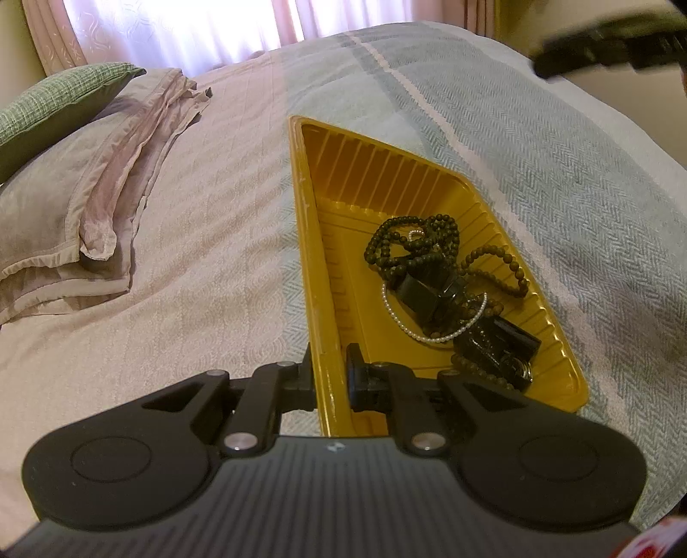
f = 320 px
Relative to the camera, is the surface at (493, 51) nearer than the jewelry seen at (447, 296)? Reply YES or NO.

NO.

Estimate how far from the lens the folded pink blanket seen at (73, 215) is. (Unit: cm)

29.3

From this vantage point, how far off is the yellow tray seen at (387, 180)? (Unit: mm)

297

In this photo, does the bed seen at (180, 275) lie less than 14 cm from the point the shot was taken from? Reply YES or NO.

NO.

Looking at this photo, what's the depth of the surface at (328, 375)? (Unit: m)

0.112

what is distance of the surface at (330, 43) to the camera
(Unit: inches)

36.6

